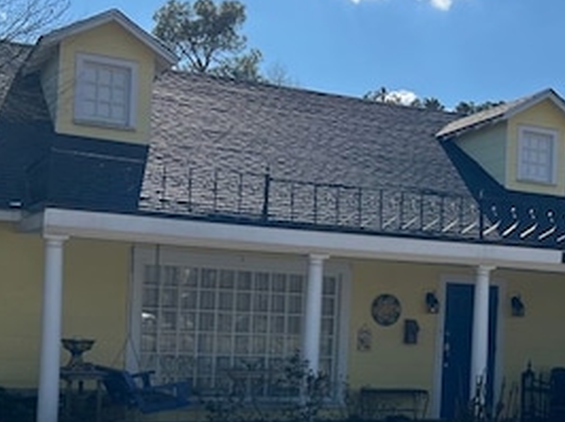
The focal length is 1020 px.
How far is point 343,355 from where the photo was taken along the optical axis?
564 inches

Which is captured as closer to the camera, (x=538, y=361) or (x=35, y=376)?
(x=35, y=376)

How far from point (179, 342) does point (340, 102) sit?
5.99 metres

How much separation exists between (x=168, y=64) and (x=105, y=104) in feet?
3.63

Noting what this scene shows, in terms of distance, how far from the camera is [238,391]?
1340 cm

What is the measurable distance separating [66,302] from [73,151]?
77.1 inches

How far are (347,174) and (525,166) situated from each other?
3.24 metres

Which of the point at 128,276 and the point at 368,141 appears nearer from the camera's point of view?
the point at 128,276

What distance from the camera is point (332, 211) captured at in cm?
1333

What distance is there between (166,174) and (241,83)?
180 inches

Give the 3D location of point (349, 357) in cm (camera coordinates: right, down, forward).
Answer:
(95, 208, 1441)

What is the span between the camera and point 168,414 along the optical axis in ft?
43.4

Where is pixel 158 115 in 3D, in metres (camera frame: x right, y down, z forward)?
(-1.77, -1.36, 15.35)

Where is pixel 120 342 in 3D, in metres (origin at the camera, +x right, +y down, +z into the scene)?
(-2.05, 1.68, 13.21)

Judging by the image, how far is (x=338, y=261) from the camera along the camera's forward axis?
563 inches

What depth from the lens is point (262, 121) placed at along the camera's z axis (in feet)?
52.7

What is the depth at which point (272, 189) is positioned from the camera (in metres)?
13.6

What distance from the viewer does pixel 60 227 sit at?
1126 centimetres

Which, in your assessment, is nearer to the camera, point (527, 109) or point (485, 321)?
point (485, 321)

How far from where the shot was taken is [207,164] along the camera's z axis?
1395 centimetres

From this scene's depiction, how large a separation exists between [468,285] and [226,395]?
4.28 m
